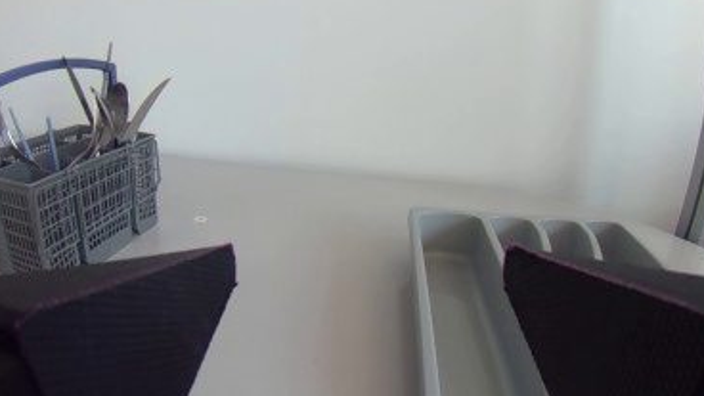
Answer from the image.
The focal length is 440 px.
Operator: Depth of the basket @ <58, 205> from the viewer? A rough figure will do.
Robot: The basket @ <58, 205> sits 34cm from the camera.
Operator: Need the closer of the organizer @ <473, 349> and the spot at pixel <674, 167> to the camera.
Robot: Of the organizer @ <473, 349> and the spot at pixel <674, 167>, nearest the camera position is the organizer @ <473, 349>.
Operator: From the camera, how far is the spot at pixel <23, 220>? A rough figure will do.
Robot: In this image, the depth of the spot at pixel <23, 220> is roughly 32cm.
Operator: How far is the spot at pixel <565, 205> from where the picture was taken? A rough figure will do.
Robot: The range from the camera to the spot at pixel <565, 205> is 72cm.
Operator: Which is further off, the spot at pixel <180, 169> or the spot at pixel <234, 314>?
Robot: Comparing how far the spot at pixel <180, 169> and the spot at pixel <234, 314> are from the camera, the farther is the spot at pixel <180, 169>.
